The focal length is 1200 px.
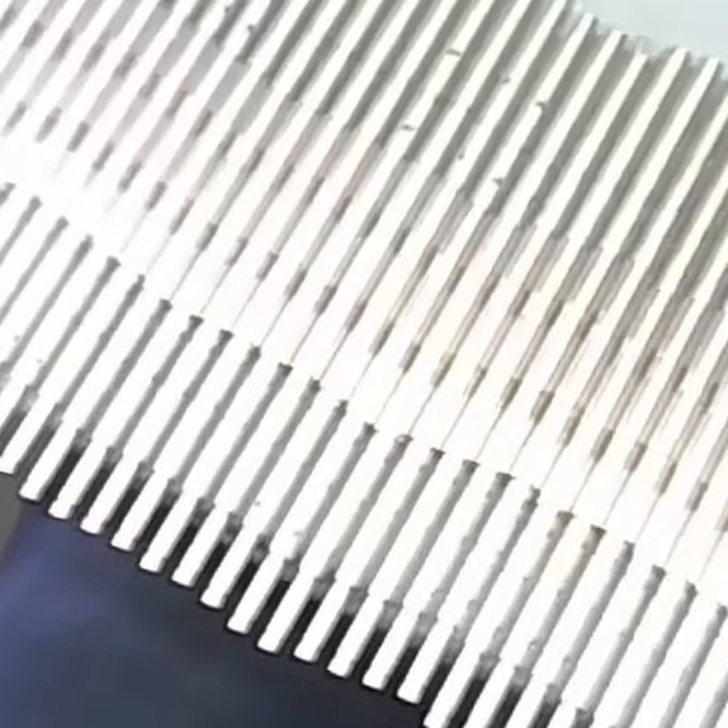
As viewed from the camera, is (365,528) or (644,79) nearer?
(365,528)

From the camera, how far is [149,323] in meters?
0.35

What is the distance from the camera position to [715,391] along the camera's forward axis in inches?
13.78

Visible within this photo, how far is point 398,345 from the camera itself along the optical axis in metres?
0.35

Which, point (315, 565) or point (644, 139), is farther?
point (644, 139)

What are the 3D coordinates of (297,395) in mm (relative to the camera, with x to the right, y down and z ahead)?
(-19, 9, 344)

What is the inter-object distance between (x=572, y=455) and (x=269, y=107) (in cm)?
13.7

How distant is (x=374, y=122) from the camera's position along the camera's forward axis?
0.36m

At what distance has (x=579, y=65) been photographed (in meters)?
0.37

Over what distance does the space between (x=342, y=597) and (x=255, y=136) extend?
139 millimetres

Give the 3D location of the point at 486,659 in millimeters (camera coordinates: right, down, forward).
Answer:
(33, 81, 328)

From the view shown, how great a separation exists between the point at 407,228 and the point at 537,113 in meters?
0.05

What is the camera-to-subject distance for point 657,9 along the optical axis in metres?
0.38

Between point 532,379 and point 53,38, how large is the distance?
0.586 ft

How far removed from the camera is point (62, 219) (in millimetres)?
352

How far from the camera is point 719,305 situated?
0.36 meters

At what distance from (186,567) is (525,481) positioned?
9.9cm

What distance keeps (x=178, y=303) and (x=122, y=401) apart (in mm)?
33

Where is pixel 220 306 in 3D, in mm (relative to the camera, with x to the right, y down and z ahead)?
(-42, -17, 348)

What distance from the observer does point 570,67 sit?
37.2 cm
